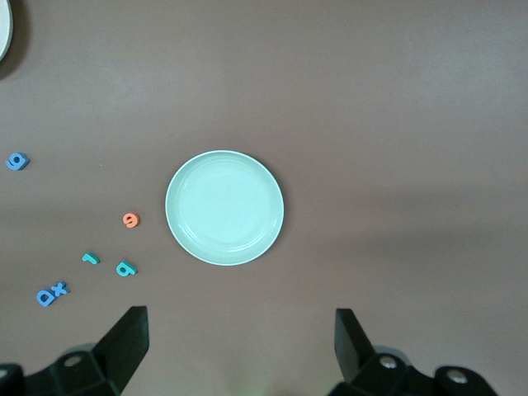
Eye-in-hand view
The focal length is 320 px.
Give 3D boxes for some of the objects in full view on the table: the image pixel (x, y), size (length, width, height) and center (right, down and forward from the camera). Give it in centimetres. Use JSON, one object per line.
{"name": "mint green plate", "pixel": [223, 207], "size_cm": [19.5, 19.4, 2.0], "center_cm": [-6.6, 1.8, 55.0]}

